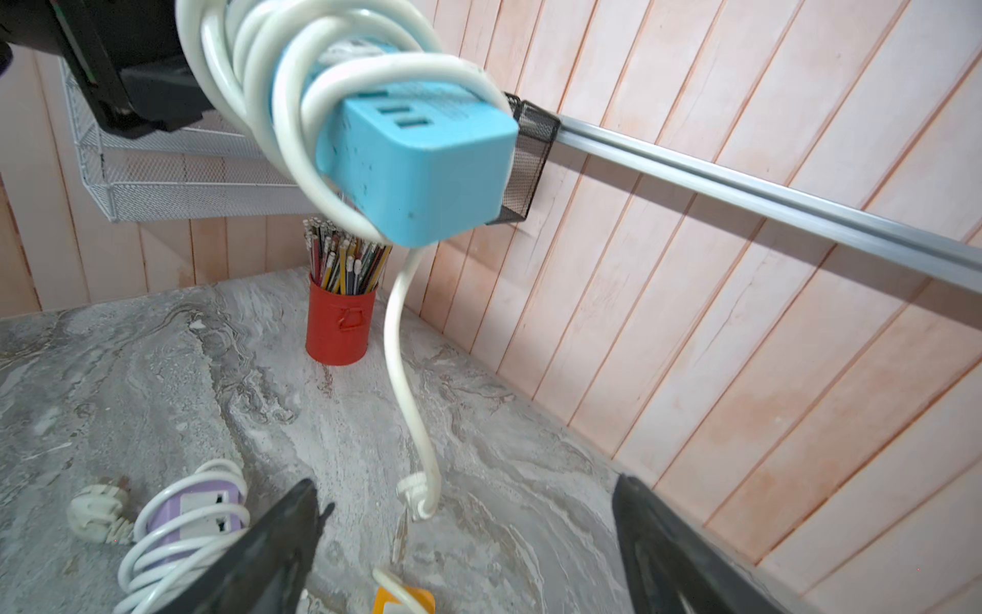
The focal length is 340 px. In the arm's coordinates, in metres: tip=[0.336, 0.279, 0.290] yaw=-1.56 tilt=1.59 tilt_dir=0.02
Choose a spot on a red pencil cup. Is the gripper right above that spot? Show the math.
Red pencil cup: pixel (339, 316)
Going straight down, the gripper lands: below the image
Gap right in the image ≈ -0.147 m
Gap up in the image ≈ 0.360 m
Image right, in the arm's axes = (cos(yaw), sin(yaw)) = (cos(-1.56), sin(-1.56)) = (0.011, -1.000)
Image up, in the arm's axes = (-sin(yaw), cos(yaw)) = (1.000, 0.011)
Move = gap right × image right + gap up × image up = -0.147 × (0.011, -1.000) + 0.360 × (1.000, 0.011) = (0.358, 0.151) m
New position = tip + move = (0.336, 0.279) + (0.358, 0.151) = (0.694, 0.430) m
Distance to move = √(0.358² + 0.151²) = 0.389 m
Lined up (within 0.02 m)? 0.389 ≥ 0.02, so no
